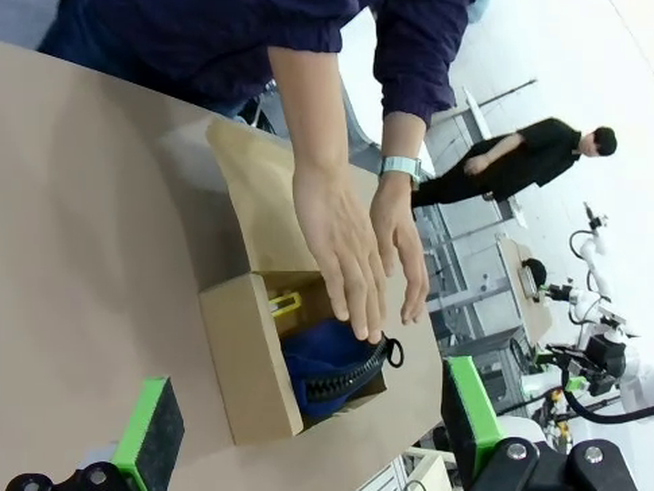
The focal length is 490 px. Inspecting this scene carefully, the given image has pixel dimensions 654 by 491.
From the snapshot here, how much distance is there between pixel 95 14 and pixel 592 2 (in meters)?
4.393

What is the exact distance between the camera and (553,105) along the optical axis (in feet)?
12.569

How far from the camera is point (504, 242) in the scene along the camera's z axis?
8.218 ft

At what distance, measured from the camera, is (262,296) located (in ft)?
1.695

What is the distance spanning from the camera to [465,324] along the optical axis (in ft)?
13.103

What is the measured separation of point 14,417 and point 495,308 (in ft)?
13.203

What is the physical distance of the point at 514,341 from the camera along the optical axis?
266.8cm

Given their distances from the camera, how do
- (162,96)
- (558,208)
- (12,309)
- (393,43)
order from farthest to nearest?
(558,208) > (393,43) > (162,96) > (12,309)

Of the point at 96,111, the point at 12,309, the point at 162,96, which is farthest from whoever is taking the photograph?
the point at 162,96

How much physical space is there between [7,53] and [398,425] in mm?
831

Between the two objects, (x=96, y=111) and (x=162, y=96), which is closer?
(x=96, y=111)

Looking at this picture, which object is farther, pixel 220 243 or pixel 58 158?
pixel 220 243

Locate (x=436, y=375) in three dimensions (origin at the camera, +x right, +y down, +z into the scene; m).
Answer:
(0.248, 0.294, 1.063)

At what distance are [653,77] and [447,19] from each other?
149.93 inches

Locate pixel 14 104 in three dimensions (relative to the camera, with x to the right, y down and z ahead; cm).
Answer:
(-31.3, -14.2, 40.8)

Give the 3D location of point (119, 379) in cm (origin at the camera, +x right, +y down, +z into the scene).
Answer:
(-19.6, 12.8, 42.5)

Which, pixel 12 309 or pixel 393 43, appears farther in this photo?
pixel 393 43

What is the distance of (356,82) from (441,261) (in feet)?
9.384

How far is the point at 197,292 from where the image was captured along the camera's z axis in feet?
1.815

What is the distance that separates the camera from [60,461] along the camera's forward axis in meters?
0.340

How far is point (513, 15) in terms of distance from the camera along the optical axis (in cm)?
399.1

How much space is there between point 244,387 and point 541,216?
12.894 ft

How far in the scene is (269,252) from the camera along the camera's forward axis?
1.829ft
